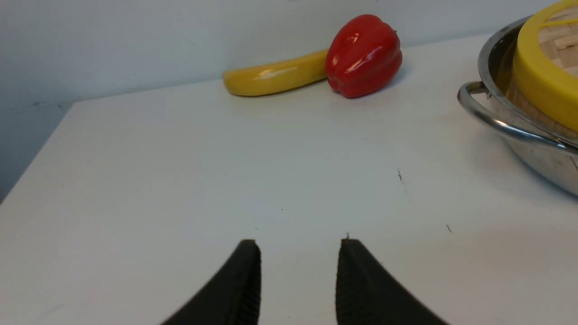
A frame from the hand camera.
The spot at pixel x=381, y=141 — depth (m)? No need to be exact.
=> 0.40 m
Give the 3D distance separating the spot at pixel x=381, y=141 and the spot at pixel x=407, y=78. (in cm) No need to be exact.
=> 13 cm
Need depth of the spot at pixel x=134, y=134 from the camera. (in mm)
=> 475 mm
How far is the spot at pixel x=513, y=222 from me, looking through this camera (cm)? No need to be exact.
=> 30 cm
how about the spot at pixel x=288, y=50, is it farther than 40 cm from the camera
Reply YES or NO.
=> YES
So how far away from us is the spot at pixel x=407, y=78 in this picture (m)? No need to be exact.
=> 0.49 m
